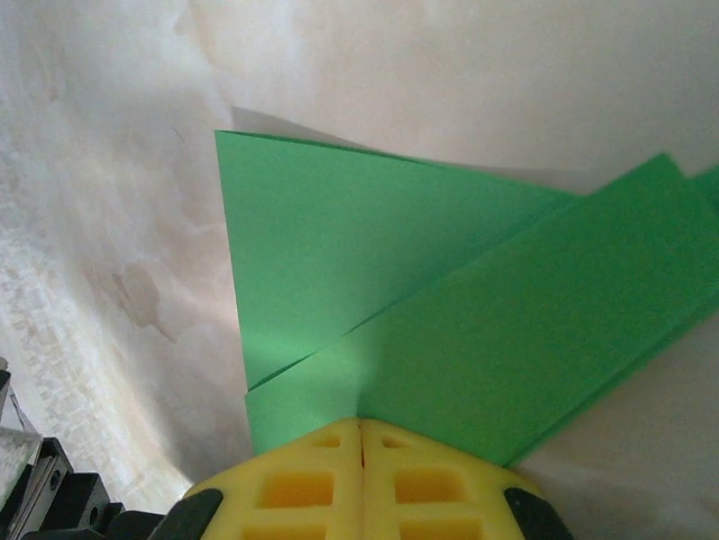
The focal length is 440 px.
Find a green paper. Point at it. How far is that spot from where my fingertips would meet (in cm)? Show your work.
Where the fingertips would meet: at (362, 442), depth ≈ 9.3 cm
Green paper: at (483, 362), depth ≈ 6.7 cm
Forward = object depth - fingertip depth = 6.7 - 9.3 = -2.6 cm
Right of the fingertips ≈ 1.8 cm
Down from the fingertips ≈ -2.2 cm
Distance = √(forward² + right² + down²) = √((-2.6)² + 1.8² + (-2.2)²) = 3.9 cm
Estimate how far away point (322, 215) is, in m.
0.081
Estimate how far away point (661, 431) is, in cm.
5.3
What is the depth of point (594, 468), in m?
0.060
